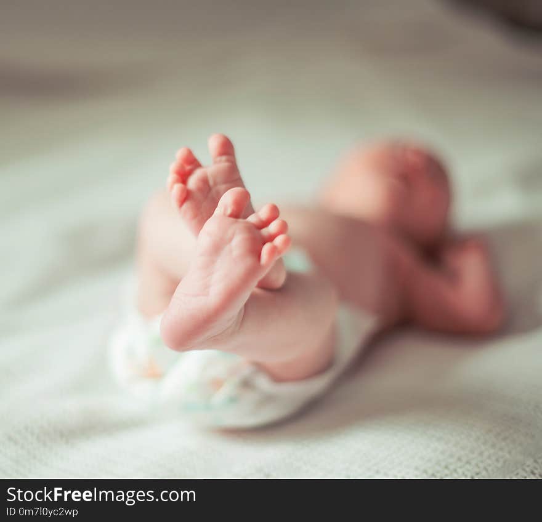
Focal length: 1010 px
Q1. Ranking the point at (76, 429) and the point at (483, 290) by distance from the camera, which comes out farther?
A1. The point at (483, 290) is further away.

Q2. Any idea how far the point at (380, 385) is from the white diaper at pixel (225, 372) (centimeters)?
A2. Estimated: 11.5 centimeters.

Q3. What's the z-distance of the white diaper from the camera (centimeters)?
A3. About 58.5 centimeters from the camera.

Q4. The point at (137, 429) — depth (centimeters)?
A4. About 61.9 centimeters.

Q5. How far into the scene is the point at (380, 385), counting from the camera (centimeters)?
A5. I'd estimate 64.5 centimeters.

